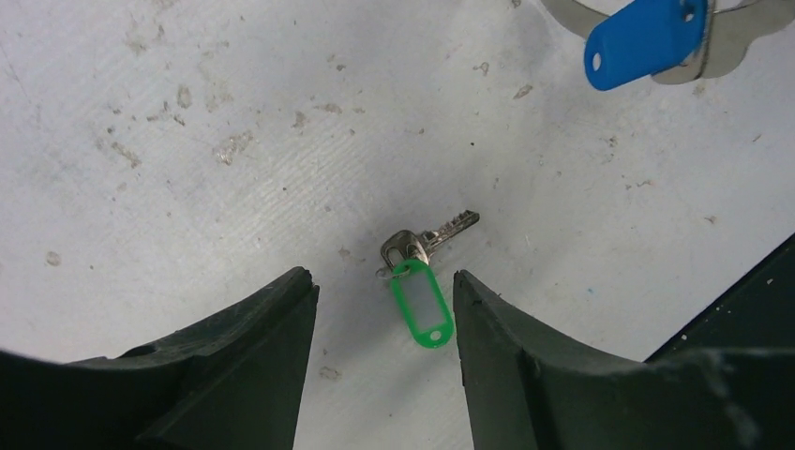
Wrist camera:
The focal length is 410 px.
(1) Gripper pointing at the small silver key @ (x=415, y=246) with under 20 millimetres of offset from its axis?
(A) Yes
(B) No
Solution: (B)
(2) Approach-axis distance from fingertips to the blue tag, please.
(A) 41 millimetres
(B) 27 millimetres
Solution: (A)
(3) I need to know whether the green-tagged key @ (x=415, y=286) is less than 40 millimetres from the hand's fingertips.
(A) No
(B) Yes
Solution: (A)
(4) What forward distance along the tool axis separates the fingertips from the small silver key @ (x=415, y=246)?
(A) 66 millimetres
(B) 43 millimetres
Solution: (B)
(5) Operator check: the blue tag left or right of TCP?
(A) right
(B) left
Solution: (A)
